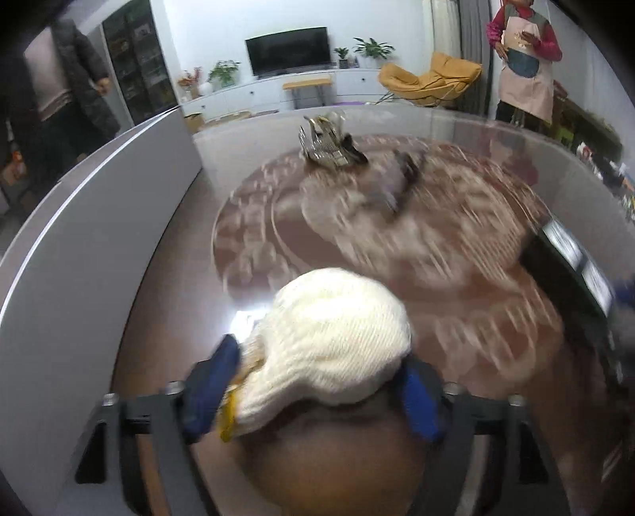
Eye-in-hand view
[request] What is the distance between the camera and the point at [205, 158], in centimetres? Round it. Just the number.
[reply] 33
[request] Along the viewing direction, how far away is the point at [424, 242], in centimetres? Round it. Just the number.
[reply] 17
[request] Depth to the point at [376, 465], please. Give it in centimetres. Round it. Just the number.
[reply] 9
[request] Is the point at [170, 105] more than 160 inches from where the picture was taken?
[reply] No.
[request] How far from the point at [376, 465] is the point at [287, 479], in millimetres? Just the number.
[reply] 44
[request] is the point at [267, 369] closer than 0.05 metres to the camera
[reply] No.
